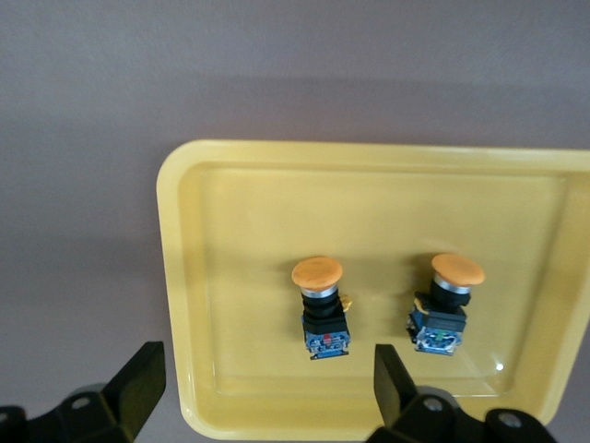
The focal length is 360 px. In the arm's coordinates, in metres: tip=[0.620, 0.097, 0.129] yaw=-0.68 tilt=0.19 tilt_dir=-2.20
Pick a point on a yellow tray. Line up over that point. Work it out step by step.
Yellow tray: at (249, 208)
Going straight down, the gripper lands at: (280, 247)
Offset right in the image ≈ -0.024 m
Offset up in the image ≈ 0.033 m
Image right, in the arm's axes = (cos(yaw), sin(yaw)) = (cos(-0.68), sin(-0.68)) = (0.778, -0.629)
Image up, in the arm's axes = (-sin(yaw), cos(yaw)) = (0.629, 0.778)
Move = offset right × image right + offset up × image up = -0.024 × (0.778, -0.629) + 0.033 × (0.629, 0.778) = (0.002, 0.041) m
Goal = tip + move = (0.620, 0.097) + (0.002, 0.041) = (0.622, 0.138) m
Length of the move = √(0.002² + 0.041²) = 0.041 m
Lined up before moving (within 0.02 m)? 0.041 ≥ 0.02, so no
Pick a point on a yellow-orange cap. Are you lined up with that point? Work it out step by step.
Yellow-orange cap: at (314, 274)
Going straight down, the gripper lands at: (280, 247)
Offset right in the image ≈ 0.026 m
Offset up in the image ≈ -0.013 m
Image right, in the arm's axes = (cos(yaw), sin(yaw)) = (cos(-0.68), sin(-0.68)) = (0.778, -0.629)
Image up, in the arm's axes = (-sin(yaw), cos(yaw)) = (0.629, 0.778)
Move = offset right × image right + offset up × image up = 0.026 × (0.778, -0.629) + (-0.013) × (0.629, 0.778) = (0.012, -0.026) m
Goal = tip + move = (0.620, 0.097) + (0.012, -0.026) = (0.632, 0.071) m
Length of the move = √(0.012² + (-0.026)²) = 0.029 m
Lined up (within 0.02 m)? 0.029 ≥ 0.02, so no
